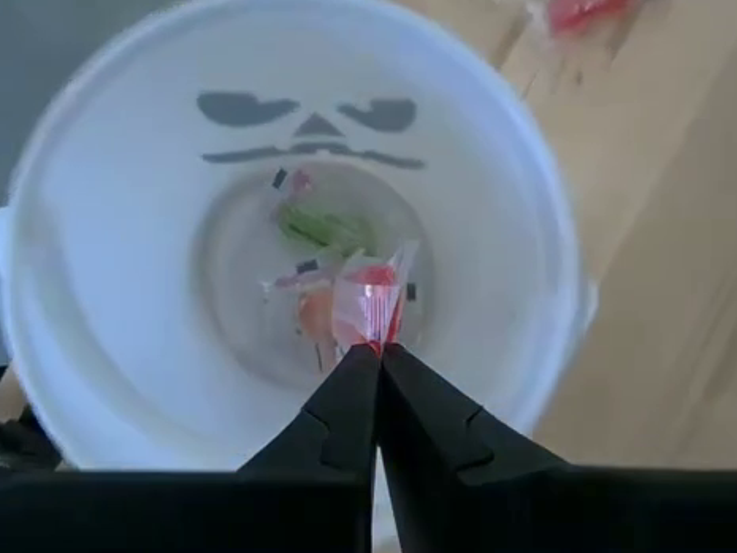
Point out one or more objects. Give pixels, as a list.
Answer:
- red clear-wrapped candy (376, 297)

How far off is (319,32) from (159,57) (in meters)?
0.045

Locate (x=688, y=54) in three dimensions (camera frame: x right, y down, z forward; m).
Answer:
(0.148, -0.103, 0.248)

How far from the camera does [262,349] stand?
22.7 centimetres

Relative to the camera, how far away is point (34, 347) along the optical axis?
0.131m

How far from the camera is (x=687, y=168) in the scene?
247mm

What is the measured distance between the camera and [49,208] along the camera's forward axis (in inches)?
5.37

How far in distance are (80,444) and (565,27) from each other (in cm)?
26.2

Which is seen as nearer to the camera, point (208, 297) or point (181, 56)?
point (181, 56)

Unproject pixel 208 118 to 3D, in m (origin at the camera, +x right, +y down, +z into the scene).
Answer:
(-0.055, -0.055, 0.174)

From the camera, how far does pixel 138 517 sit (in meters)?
0.034

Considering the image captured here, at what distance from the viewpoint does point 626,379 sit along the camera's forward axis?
24.4cm

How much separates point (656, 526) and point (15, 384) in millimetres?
281

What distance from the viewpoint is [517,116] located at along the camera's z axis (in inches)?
5.29

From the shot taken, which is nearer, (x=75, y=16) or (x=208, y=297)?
(x=208, y=297)

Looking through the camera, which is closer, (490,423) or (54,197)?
(490,423)

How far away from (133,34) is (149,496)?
0.132 meters

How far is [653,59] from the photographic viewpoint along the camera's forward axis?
0.814 ft
